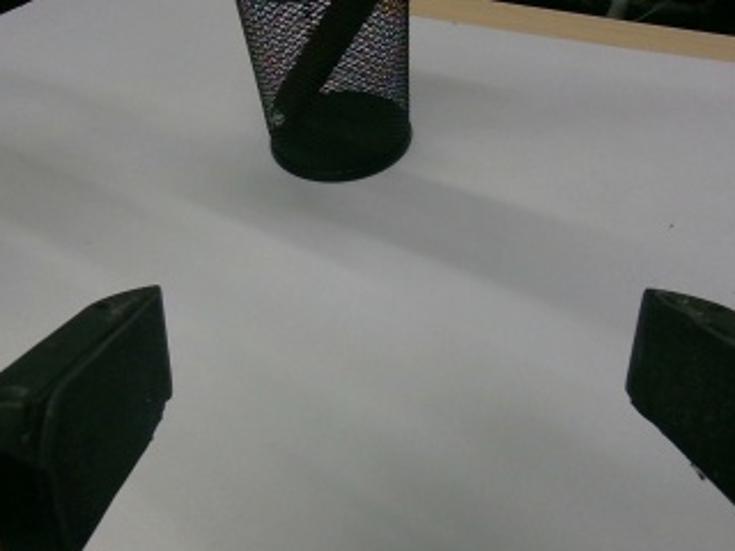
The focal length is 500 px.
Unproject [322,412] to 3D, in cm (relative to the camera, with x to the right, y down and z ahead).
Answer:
(-1.7, 5.1, 18.5)

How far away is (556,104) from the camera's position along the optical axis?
302mm

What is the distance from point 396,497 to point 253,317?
3.72 inches

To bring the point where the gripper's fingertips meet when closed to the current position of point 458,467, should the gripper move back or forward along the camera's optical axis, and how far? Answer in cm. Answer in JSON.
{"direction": "forward", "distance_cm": 5.7}

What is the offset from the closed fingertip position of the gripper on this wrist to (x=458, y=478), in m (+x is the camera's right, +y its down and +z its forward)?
(0.025, 0.062, 0.055)

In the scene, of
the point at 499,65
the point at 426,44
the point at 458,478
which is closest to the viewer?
the point at 458,478

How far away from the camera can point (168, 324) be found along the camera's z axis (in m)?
0.21

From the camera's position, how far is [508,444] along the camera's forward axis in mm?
174

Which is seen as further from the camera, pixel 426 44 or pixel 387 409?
pixel 426 44

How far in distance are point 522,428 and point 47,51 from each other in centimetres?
45.6

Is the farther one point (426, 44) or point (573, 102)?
point (426, 44)

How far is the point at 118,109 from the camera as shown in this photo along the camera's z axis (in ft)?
1.10

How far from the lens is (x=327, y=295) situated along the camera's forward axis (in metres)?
0.22

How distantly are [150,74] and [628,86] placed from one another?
0.33 metres

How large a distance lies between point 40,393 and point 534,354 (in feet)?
0.57

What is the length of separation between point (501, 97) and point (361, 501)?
0.25 m

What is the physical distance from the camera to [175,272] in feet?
0.77

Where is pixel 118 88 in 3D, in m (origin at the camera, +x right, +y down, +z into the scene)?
(-0.180, -0.136, 0.354)

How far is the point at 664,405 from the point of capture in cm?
8.3

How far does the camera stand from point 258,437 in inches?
7.11

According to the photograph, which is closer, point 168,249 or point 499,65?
point 168,249

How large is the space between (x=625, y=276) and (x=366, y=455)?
13.4 cm

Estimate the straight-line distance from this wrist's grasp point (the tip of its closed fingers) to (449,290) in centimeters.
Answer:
10.9

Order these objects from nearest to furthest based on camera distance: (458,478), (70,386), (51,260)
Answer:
(70,386) → (458,478) → (51,260)

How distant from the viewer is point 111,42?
0.40 m

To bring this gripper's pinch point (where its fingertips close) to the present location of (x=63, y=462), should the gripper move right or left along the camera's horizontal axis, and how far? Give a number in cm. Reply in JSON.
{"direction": "left", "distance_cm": 4.2}

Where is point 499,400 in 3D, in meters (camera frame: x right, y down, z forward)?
(0.048, 0.046, 0.184)
